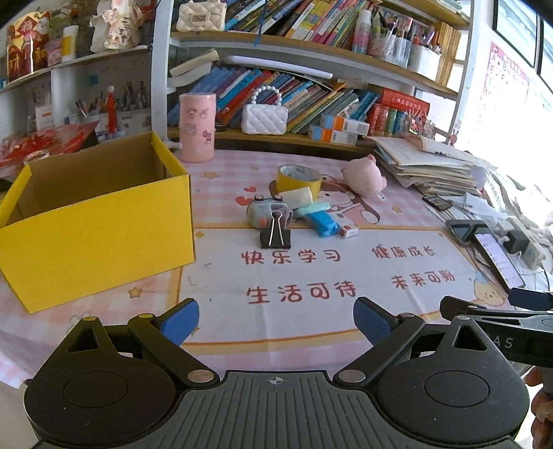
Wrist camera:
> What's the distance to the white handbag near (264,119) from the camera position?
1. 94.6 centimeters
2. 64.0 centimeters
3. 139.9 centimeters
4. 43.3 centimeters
2.
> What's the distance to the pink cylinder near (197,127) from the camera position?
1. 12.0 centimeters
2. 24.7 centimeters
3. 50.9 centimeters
3.
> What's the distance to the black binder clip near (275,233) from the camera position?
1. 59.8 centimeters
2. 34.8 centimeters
2.
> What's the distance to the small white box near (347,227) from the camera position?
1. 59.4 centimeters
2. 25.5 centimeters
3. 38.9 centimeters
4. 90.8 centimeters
3.
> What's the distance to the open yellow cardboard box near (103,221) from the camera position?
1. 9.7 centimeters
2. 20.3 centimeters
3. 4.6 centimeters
2.
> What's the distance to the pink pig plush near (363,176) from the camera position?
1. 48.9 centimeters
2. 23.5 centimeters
1.
